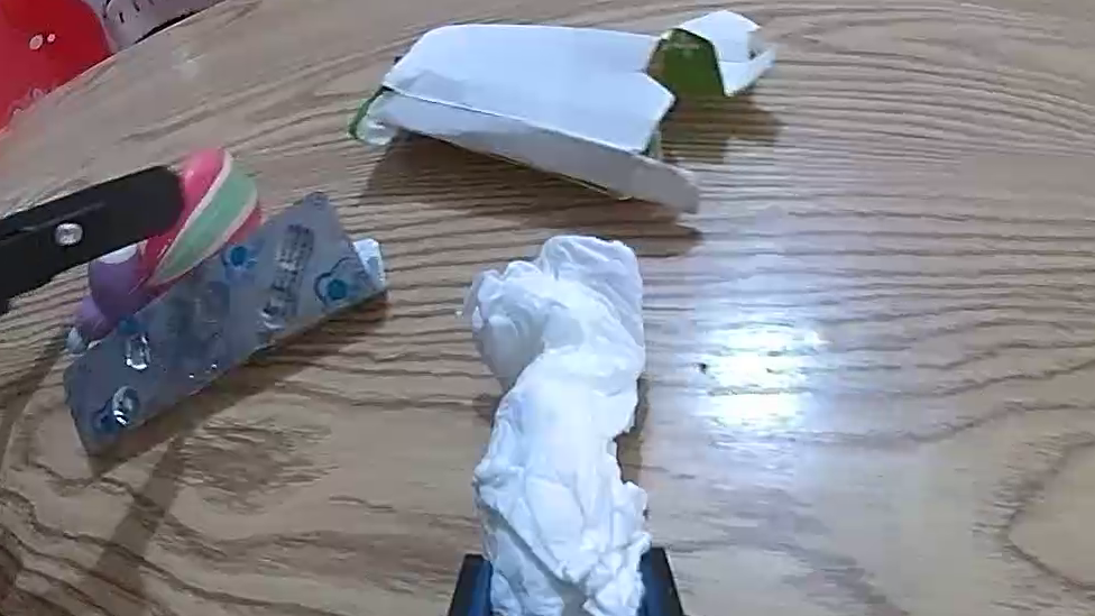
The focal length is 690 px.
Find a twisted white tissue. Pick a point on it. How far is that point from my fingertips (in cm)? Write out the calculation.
Where the fingertips would meet: at (572, 597), depth ≈ 12.9 cm
Twisted white tissue: at (563, 412), depth ≈ 12.1 cm
Forward = object depth - fingertip depth = 12.1 - 12.9 = -0.8 cm
Right of the fingertips ≈ -0.2 cm
Down from the fingertips ≈ -3.6 cm
Total distance = sqrt(forward^2 + right^2 + down^2) = sqrt((-0.8)^2 + (-0.2)^2 + (-3.6)^2) = 3.7 cm
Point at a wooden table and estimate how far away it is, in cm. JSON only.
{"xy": [1069, 345], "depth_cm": 13.2}
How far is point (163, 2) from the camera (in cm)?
74.6
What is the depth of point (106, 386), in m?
0.17
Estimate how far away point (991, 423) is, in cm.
12.9
